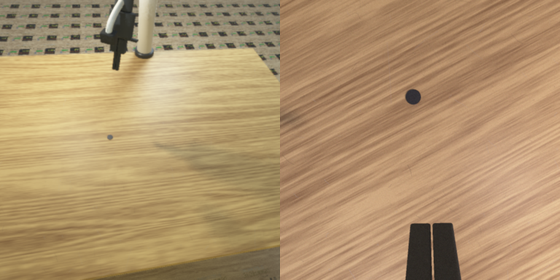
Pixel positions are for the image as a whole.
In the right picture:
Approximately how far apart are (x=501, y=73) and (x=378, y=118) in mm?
167

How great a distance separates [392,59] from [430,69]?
0.050 metres

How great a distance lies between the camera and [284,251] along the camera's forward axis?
11.94 inches

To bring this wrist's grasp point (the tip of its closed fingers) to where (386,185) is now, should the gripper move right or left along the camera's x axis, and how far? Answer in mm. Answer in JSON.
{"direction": "left", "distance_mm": 48}

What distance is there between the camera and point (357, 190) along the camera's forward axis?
303mm

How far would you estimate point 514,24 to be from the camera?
11.85 inches

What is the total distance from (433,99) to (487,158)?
10.3 cm

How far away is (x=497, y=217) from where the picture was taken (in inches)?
11.94

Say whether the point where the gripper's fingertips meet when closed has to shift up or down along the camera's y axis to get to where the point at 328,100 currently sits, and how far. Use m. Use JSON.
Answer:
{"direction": "up", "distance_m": 0.091}

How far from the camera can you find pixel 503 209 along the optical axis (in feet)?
0.994

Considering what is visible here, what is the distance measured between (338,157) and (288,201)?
0.281 ft

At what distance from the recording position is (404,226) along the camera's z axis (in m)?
0.303

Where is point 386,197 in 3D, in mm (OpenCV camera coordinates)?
(-43, 73, 303)

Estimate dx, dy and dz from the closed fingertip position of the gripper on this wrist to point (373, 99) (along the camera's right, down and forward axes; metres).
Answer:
(-0.065, -0.092, 0.197)

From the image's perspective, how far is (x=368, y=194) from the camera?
0.993 ft

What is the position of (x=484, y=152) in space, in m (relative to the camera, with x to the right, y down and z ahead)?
(0.082, 0.016, 0.302)

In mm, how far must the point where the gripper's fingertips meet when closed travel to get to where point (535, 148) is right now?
246

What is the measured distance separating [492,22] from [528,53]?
0.197ft

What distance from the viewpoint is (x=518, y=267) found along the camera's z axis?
0.304m

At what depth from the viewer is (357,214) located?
0.303 meters

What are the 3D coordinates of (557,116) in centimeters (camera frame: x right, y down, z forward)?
(17.6, -3.0, 30.2)
